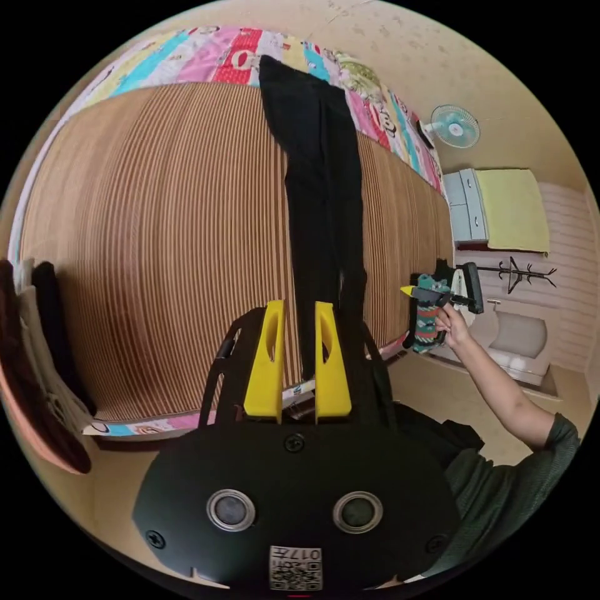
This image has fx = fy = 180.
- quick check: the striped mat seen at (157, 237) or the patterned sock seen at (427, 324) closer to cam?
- The striped mat, I think.
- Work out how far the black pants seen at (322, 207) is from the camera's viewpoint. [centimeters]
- Somewhere near 48.7 centimeters.
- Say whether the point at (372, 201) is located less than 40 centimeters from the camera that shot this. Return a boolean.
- False
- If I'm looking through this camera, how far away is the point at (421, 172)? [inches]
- Estimated at 33.9 inches.
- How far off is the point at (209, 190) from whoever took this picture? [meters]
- The depth is 0.342 meters.
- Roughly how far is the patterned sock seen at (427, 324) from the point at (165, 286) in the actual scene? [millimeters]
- ~1109 millimeters
